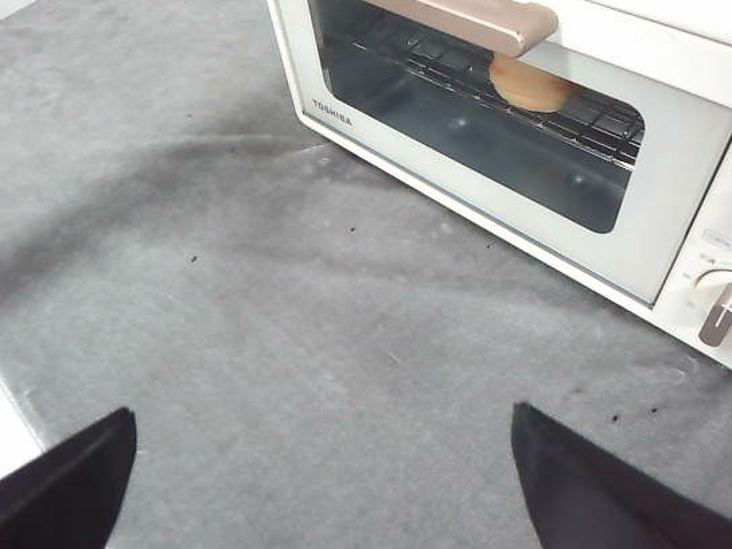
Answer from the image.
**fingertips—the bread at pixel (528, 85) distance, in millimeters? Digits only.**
288

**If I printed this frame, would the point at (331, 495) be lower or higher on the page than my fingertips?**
lower

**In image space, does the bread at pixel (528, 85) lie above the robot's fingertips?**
yes

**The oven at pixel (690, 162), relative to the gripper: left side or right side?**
right

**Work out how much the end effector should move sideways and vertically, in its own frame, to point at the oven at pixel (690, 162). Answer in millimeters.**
right 156 and up 25

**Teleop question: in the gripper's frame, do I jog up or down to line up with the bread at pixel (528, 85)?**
up

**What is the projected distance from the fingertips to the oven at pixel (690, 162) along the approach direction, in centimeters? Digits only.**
15.6

